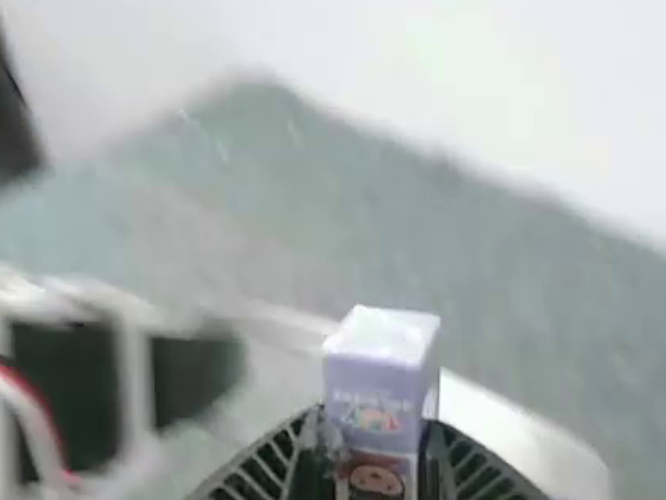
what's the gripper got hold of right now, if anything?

a small light purple box

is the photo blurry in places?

Yes, much of the background is blurred.

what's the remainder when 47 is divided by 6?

The remainder is 5, since 6 times 7 is 42.

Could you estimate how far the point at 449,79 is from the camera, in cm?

67.3 centimetres

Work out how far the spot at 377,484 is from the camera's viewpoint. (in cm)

12.8 centimetres

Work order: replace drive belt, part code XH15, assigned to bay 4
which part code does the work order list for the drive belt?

XH15

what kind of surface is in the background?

a blurry grey-green surface

